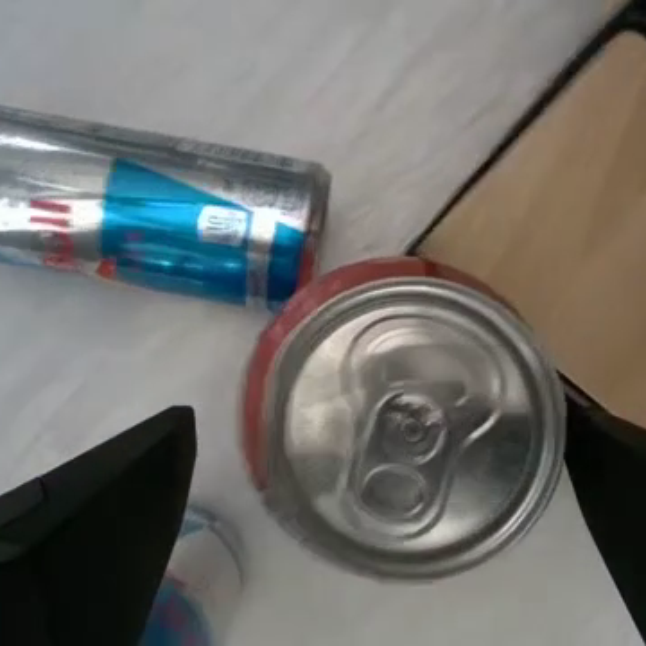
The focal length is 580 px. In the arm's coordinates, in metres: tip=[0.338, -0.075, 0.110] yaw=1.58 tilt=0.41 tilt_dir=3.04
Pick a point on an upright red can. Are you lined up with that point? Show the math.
Upright red can: at (406, 417)
Spot straight below the gripper: (376, 429)
Gap right in the image ≈ 0.005 m
Gap up in the image ≈ 0.003 m
Image right, in the arm's axes = (cos(yaw), sin(yaw)) = (cos(1.58), sin(1.58)) = (-0.009, 1.000)
Image up, in the arm's axes = (-sin(yaw), cos(yaw)) = (-1.000, -0.009)
Move = gap right × image right + gap up × image up = 0.005 × (-0.009, 1.000) + 0.003 × (-1.000, -0.009) = (-0.003, 0.005) m
New position = tip + move = (0.338, -0.075) + (-0.003, 0.005) = (0.335, -0.070) m
Distance to move = √((-0.003)² + 0.005²) = 0.006 m
Lined up (within 0.02 m)? 0.006 < 0.02, so yes
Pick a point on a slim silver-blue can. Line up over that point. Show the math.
Slim silver-blue can: at (103, 198)
Spot straight below the gripper: (376, 429)
Gap right in the image ≈ -0.074 m
Gap up in the image ≈ 0.064 m
Image right, in the arm's axes = (cos(yaw), sin(yaw)) = (cos(1.58), sin(1.58)) = (-0.009, 1.000)
Image up, in the arm's axes = (-sin(yaw), cos(yaw)) = (-1.000, -0.009)
Move = gap right × image right + gap up × image up = -0.074 × (-0.009, 1.000) + 0.064 × (-1.000, -0.009) = (-0.063, -0.075) m
New position = tip + move = (0.338, -0.075) + (-0.063, -0.075) = (0.275, -0.150) m
Distance to move = √((-0.063)² + (-0.075)²) = 0.098 m
Lined up before the move (within 0.02 m)? 0.098 ≥ 0.02, so no
